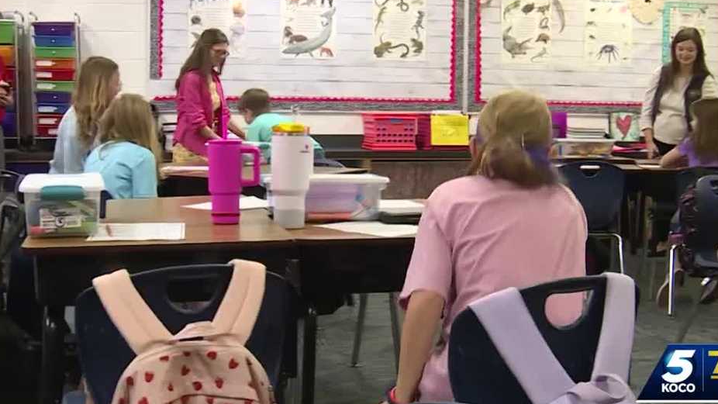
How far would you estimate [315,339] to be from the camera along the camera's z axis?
212 centimetres

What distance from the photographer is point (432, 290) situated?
1.59m

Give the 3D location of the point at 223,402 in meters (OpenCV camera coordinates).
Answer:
(-0.22, 0.33, 1.43)

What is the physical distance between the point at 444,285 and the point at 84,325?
0.64 meters

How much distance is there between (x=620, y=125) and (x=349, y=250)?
4.91 feet

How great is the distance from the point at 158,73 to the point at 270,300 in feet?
12.5

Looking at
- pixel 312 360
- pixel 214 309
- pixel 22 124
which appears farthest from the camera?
pixel 22 124

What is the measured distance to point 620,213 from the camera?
2.65 metres

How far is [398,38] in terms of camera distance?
5415 millimetres

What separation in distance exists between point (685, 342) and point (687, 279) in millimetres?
297

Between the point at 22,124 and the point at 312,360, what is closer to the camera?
the point at 312,360

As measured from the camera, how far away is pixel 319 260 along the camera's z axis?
2106mm

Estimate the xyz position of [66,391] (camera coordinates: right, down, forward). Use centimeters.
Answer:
(-64, 42, 193)

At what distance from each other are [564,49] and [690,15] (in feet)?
2.89

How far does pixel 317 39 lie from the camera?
5.41 meters

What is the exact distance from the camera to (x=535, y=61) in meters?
3.58

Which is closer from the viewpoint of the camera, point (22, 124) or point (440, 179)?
point (440, 179)

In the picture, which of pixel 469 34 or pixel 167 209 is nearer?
pixel 167 209

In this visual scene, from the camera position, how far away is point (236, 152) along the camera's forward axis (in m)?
2.19

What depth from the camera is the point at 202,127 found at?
402 centimetres

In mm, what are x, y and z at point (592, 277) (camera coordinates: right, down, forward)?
(370, 119, 1383)

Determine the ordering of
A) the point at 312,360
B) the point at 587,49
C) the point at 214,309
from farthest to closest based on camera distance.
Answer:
the point at 587,49 > the point at 312,360 > the point at 214,309

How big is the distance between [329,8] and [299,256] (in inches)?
139
